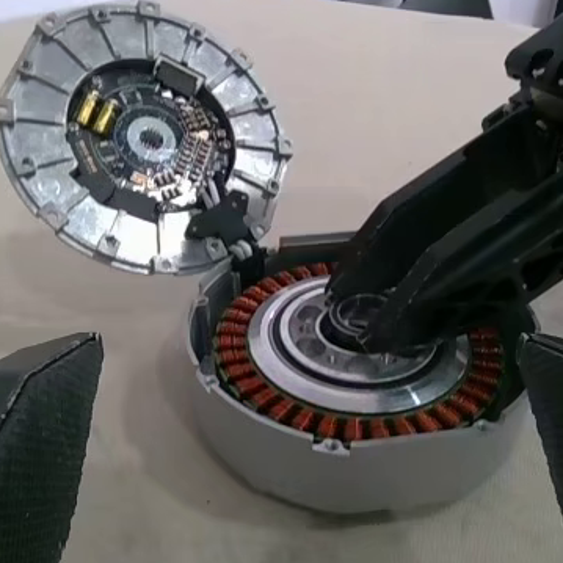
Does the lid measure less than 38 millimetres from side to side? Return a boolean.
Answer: False
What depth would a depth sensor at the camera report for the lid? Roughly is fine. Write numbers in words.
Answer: One hundred ninety-five millimetres.
